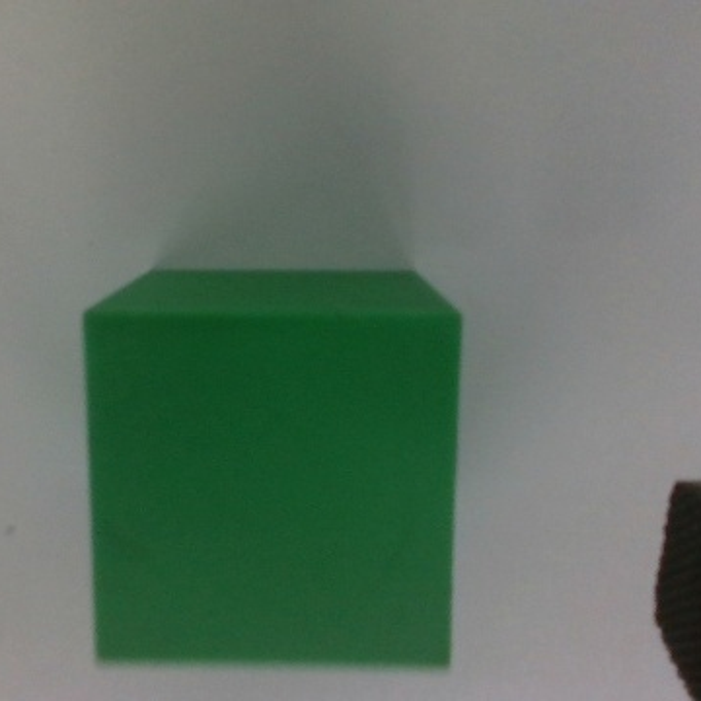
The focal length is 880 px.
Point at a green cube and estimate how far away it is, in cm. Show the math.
Location: (271, 376)
Opposite edges: (90, 463), (454, 468)
Size in pixels = √((454 - 90)² + (468 - 463)²) = 364 px
Real size ≈ 4.9 cm
Depth = focal length × real size / size in pixels = 880 × 4.9 / 364 = 11.8 cm
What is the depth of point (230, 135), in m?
0.16
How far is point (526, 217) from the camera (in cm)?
16.0
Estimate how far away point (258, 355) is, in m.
0.12
